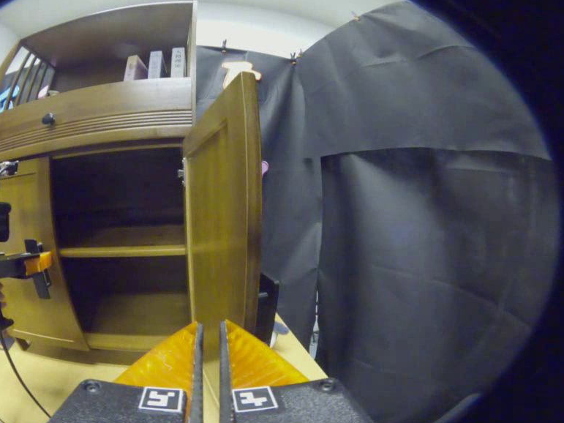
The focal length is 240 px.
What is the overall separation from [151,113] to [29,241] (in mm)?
355

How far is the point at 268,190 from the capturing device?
1104mm

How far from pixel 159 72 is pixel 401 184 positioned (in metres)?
0.827

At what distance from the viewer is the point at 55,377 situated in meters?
0.229

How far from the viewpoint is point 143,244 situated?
410 millimetres

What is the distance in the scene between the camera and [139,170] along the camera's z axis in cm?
61.3

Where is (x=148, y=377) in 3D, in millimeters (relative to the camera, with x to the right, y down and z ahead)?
(-47, 76, 60)

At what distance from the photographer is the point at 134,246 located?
387 millimetres

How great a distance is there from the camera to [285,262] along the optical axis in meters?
1.152

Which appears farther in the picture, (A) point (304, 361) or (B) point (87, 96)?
(A) point (304, 361)

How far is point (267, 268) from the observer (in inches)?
44.82

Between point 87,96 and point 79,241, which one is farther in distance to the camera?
point 79,241

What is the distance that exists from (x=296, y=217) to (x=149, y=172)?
0.721m

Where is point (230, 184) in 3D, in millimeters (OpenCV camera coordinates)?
(-38, -23, 170)

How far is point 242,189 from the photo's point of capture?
147 millimetres

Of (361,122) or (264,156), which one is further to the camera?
(264,156)

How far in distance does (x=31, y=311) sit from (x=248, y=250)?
1.903ft

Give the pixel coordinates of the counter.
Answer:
(33, 380)
